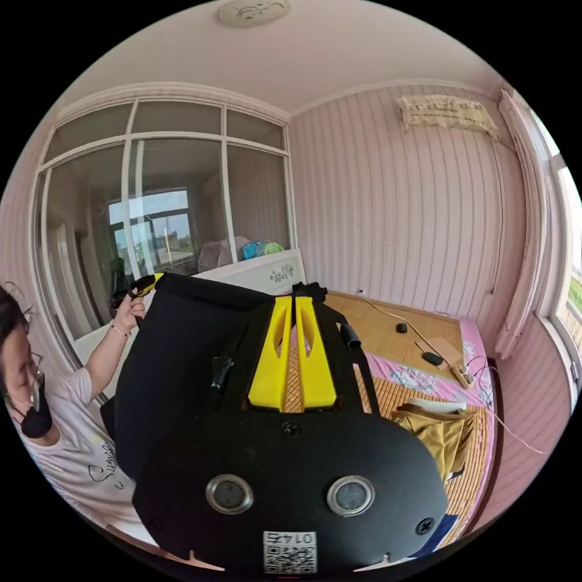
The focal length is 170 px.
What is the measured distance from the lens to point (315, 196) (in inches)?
74.40

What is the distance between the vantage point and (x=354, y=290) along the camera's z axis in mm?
2030

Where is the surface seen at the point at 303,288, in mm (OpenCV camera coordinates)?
(162, -100, 2065)

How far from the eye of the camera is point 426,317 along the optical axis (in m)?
1.380

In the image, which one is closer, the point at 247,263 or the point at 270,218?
the point at 247,263

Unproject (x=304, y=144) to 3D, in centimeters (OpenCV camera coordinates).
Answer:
(18.1, -190.8, 162.3)

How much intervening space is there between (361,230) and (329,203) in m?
0.504

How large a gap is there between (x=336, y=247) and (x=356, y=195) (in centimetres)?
66.5

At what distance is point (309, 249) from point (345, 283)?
0.674m

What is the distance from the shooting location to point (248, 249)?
203.9 centimetres

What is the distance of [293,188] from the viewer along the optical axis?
6.591 feet

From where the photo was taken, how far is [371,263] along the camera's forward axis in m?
1.784

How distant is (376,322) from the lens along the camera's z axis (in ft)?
4.677

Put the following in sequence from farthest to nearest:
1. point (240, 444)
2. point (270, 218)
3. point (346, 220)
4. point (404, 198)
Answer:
point (270, 218), point (346, 220), point (404, 198), point (240, 444)

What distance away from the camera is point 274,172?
1881 mm

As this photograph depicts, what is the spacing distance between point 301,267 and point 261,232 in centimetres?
88.2

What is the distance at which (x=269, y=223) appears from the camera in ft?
7.906

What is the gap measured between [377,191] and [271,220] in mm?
1520

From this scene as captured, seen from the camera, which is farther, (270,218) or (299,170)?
(270,218)

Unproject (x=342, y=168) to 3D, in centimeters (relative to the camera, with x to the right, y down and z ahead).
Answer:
(58.3, -143.3, 153.8)

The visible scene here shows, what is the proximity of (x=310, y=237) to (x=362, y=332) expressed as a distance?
56.14 inches

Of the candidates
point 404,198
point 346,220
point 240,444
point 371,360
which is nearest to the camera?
point 240,444

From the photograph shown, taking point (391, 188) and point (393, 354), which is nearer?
point (393, 354)
